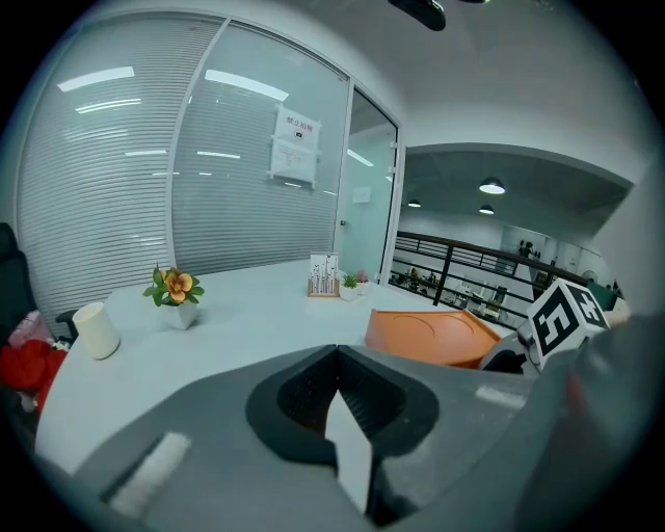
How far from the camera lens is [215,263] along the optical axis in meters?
0.725

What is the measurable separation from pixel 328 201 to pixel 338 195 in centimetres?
10.0

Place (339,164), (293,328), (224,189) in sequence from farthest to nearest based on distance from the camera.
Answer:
(339,164), (224,189), (293,328)

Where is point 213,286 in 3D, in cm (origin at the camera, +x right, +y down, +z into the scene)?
(-41.7, 6.1, 46.5)

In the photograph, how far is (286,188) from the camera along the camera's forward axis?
87.1 cm

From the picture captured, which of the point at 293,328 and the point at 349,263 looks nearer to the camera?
the point at 293,328

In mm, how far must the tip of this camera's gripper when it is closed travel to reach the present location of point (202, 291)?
341

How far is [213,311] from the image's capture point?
33.9 cm

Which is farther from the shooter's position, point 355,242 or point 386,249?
point 355,242

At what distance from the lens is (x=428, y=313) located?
0.301m

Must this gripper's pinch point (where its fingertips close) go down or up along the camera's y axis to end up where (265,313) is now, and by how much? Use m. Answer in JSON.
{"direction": "down", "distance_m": 0.059}

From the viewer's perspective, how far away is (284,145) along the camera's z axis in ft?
2.495

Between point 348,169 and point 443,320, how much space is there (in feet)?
7.517

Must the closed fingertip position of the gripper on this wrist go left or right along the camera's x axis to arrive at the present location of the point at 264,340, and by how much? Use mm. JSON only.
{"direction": "left", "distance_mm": 146}

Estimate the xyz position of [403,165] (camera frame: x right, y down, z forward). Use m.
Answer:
(0.851, -1.264, 1.626)

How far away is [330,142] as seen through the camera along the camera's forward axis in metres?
0.954

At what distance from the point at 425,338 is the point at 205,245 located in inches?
37.47

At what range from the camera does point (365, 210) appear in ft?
6.445

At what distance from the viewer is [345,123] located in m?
0.964

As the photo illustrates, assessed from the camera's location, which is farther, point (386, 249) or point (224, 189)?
point (386, 249)

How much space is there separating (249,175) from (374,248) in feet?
5.281

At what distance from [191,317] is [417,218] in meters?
6.320

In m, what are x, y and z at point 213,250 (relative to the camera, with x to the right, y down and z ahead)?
(-0.631, -0.094, 0.703)

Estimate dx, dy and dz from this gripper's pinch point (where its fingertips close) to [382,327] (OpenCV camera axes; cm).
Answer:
(7.5, 4.7, 14.1)

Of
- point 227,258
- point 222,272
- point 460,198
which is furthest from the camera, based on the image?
point 460,198

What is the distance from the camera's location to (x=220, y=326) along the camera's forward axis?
0.292 metres

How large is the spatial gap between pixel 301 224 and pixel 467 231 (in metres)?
5.678
